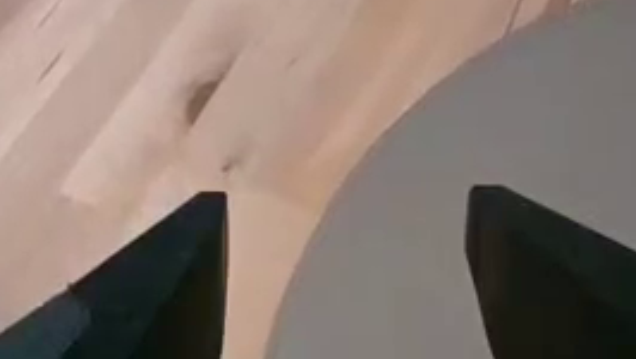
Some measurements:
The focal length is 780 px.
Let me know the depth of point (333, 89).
Its depth is about 34.3cm.

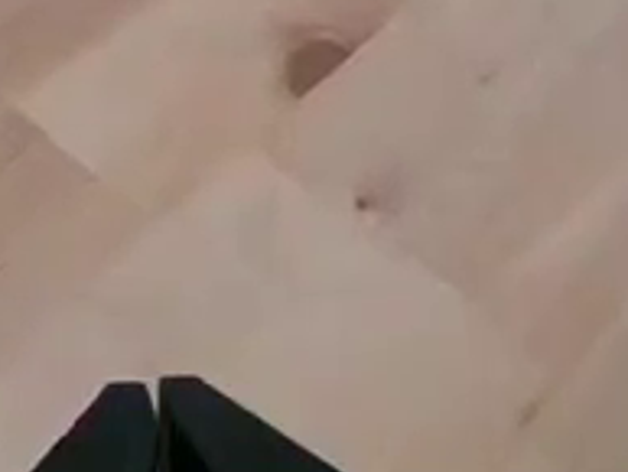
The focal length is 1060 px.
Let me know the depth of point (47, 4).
Its depth is about 25.6cm.

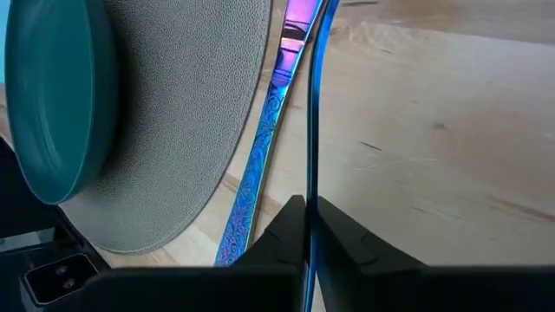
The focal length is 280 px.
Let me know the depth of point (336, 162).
Its depth is about 12.1cm.

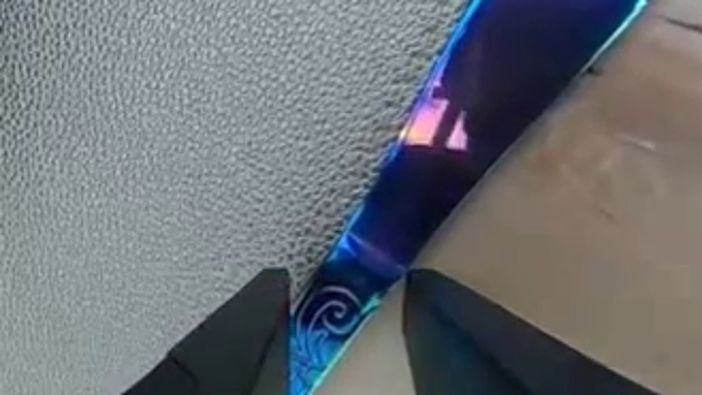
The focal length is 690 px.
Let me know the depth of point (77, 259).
Its depth is about 11.1cm.

